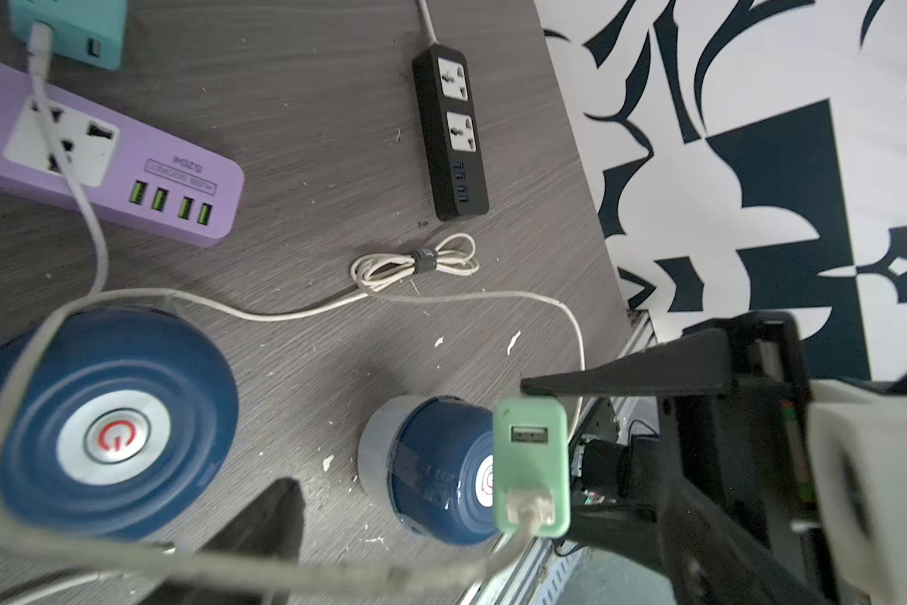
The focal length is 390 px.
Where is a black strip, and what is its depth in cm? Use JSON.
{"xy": [450, 130], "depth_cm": 38.4}
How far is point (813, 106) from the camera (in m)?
0.49
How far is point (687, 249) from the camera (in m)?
0.65
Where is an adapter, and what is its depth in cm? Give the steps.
Position in the image: (530, 465)
Edges: (494, 467), (568, 466)
Size in the image = √((568 − 494)² + (467 − 466)²) = 74 px
Actual size ≈ 2.4 cm
Depth = focal length × actual size / size in the image = 390 × 2.4 / 74 = 12.6 cm
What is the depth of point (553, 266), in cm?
54.4
